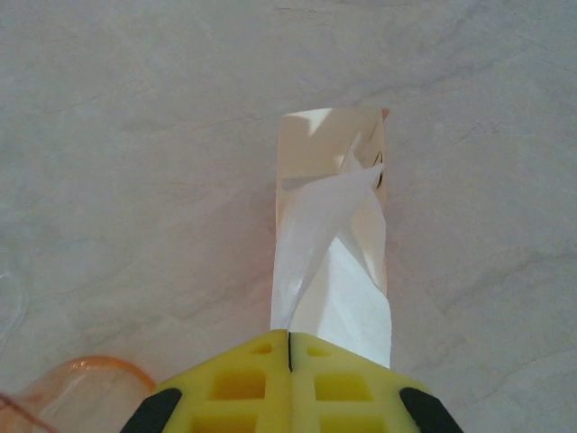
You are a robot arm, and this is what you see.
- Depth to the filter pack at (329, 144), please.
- Approximately 17.6 cm.
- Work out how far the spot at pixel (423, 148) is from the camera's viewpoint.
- Close to 28.4 cm.
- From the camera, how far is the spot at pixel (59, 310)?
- 24.8 cm from the camera.
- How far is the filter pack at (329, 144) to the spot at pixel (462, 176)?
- approx 15.7 cm
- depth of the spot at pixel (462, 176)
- The spot at pixel (462, 176) sits about 27.9 cm away.
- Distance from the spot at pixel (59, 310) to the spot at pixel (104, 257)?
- The distance is about 4.6 cm.
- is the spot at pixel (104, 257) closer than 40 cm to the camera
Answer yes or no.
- Yes
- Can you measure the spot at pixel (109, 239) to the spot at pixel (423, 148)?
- My estimate is 25.2 cm.
